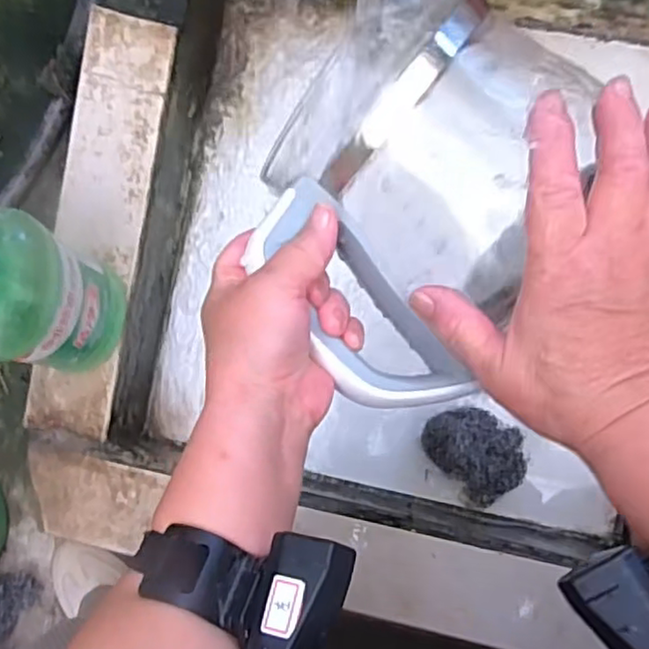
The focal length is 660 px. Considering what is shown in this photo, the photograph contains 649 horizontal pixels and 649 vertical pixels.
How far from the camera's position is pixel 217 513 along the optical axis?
0.287m

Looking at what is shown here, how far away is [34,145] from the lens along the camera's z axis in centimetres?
79.6

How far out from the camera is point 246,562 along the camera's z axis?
11.01 inches

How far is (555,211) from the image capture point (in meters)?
0.320

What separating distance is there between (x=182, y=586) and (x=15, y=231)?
36.3 cm

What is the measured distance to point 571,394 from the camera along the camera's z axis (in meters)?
0.307

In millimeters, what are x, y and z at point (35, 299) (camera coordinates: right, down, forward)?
(-229, -14, 528)

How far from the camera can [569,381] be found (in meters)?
0.309

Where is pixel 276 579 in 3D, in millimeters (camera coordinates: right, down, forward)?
(-20, 108, 260)

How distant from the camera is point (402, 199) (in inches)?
18.64

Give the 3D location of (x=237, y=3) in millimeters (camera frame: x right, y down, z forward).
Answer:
(-100, -332, 825)

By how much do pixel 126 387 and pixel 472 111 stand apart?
0.448 m

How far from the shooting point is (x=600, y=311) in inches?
12.18

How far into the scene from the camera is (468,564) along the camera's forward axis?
23.86 inches

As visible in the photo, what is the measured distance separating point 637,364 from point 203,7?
2.024 ft
